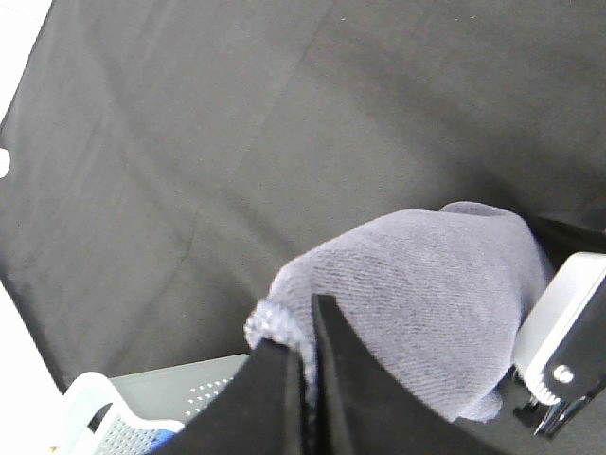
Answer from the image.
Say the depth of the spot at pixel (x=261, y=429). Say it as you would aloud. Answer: six centimetres
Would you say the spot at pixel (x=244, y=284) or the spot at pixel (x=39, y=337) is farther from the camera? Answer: the spot at pixel (x=39, y=337)
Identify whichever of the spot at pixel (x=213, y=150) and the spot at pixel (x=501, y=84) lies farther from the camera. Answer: the spot at pixel (x=213, y=150)
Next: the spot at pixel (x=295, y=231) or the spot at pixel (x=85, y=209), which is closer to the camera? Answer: the spot at pixel (x=295, y=231)
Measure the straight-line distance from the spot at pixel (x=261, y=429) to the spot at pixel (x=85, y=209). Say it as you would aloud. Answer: seventy-six centimetres
